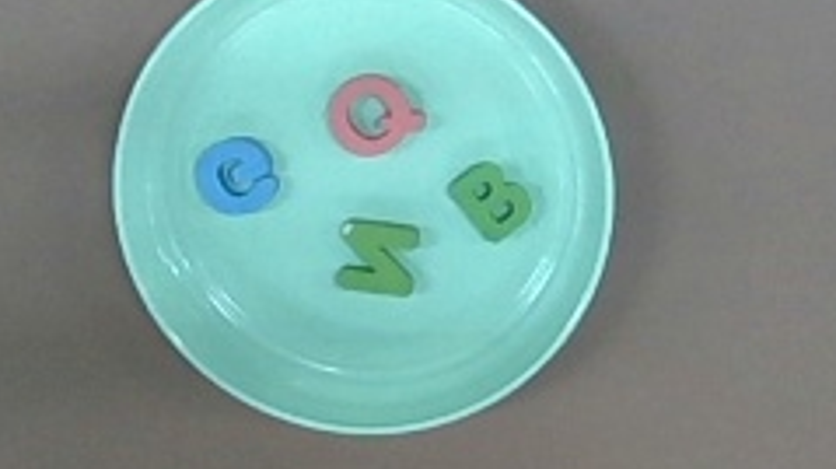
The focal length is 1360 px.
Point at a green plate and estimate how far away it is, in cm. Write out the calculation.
Position in the image: (365, 190)
Edge pixels: (117, 190), (613, 190)
Size in the image = 613 - 117 = 496 px
Actual size: about 19.6 cm
Distance from the camera = focal length * actual size / size in the image = 1360 * 19.6 / 496 = 53.7 cm
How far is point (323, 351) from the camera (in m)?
0.57
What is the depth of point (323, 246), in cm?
56.1
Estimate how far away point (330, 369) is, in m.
0.57
